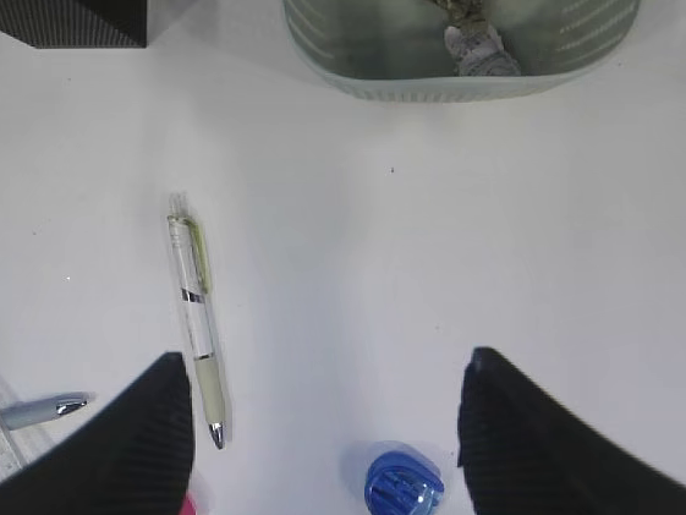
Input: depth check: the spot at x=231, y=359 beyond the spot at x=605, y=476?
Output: yes
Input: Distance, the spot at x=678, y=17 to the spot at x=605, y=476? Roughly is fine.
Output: 33 cm
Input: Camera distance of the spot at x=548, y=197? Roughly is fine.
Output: 33 cm
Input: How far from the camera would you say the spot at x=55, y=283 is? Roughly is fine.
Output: 36 cm
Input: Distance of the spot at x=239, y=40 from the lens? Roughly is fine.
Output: 35 cm
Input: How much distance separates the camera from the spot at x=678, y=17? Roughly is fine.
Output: 32 cm
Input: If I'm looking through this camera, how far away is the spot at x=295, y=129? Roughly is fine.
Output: 35 cm
